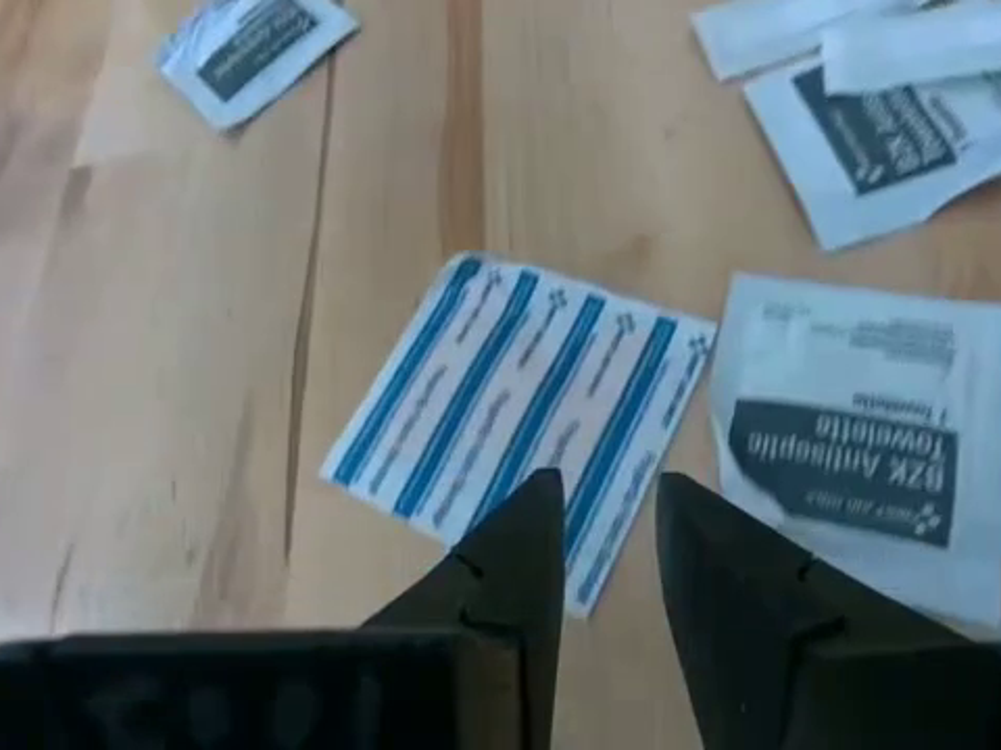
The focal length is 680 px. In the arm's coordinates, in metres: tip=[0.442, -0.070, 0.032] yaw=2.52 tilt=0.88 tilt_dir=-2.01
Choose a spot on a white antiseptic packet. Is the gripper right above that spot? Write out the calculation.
White antiseptic packet: at (868, 426)
Going straight down, the gripper lands at: (623, 523)
Offset right in the picture ~ 0.044 m
Offset up in the picture ~ 0.013 m
Picture right, in the arm's axes = (cos(yaw), sin(yaw)) = (cos(2.52), sin(2.52)) = (-0.813, 0.582)
Picture up, in the arm's axes = (-sin(yaw), cos(yaw)) = (-0.582, -0.813)
Move = offset right * picture right + offset up * picture up = 0.044 * (-0.813, 0.582) + 0.013 * (-0.582, -0.813) = (-0.043, 0.015) m
New position = tip + move = (0.442, -0.070) + (-0.043, 0.015) = (0.399, -0.055) m
Length of the move = sqrt((-0.043)**2 + 0.015**2) = 0.046 m
Lined up (within 0.02 m)? 0.046 >= 0.02, so no
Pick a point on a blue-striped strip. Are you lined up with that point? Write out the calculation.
Blue-striped strip: at (511, 407)
Going straight down, the gripper lands at: (623, 523)
Offset right in the picture ~ -0.021 m
Offset up in the picture ~ 0.024 m
Picture right, in the arm's axes = (cos(yaw), sin(yaw)) = (cos(2.52), sin(2.52)) = (-0.813, 0.582)
Picture up, in the arm's axes = (-sin(yaw), cos(yaw)) = (-0.582, -0.813)
Move = offset right * picture right + offset up * picture up = -0.021 * (-0.813, 0.582) + 0.024 * (-0.582, -0.813) = (0.003, -0.032) m
New position = tip + move = (0.442, -0.070) + (0.003, -0.032) = (0.445, -0.102) m
Length of the move = sqrt(0.003**2 + (-0.032)**2) = 0.032 m
Lined up (within 0.02 m)? 0.032 >= 0.02, so no
